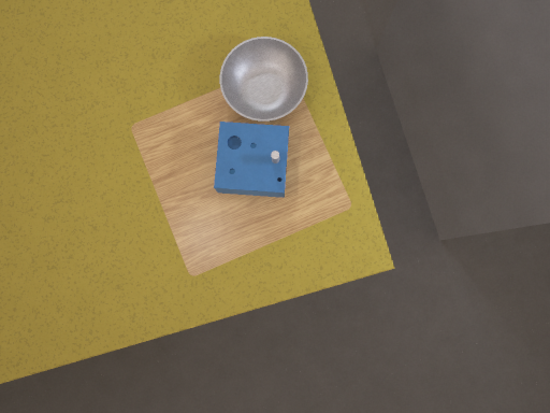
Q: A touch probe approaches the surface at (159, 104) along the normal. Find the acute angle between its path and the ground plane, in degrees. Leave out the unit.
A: 90
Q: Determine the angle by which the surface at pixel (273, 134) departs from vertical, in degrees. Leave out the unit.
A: 90
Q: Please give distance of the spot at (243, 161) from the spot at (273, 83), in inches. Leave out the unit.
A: 6
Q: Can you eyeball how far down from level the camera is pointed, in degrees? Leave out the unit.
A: 82
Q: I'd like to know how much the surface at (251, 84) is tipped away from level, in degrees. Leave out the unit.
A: 1
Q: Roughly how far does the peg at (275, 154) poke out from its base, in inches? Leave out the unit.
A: 1
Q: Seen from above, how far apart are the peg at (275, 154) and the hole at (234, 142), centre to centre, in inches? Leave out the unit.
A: 3
